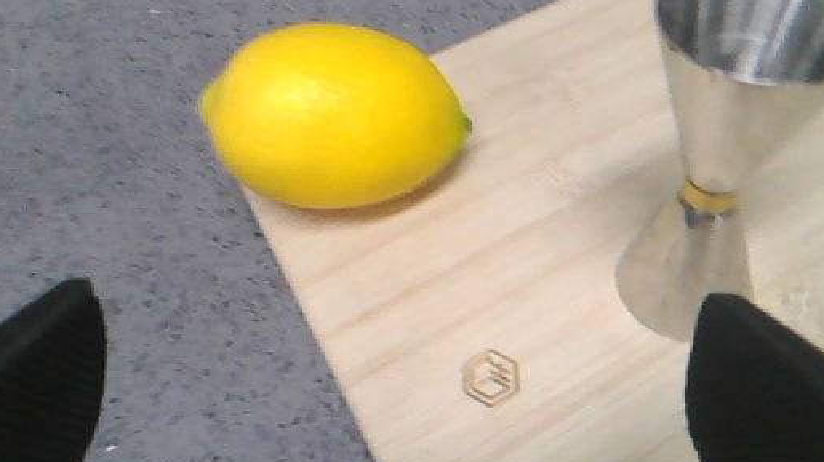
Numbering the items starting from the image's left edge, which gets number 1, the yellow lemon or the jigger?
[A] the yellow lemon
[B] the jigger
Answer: [A]
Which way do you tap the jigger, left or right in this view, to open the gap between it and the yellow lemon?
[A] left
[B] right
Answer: [B]
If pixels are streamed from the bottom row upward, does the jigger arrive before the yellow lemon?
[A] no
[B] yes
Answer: [A]
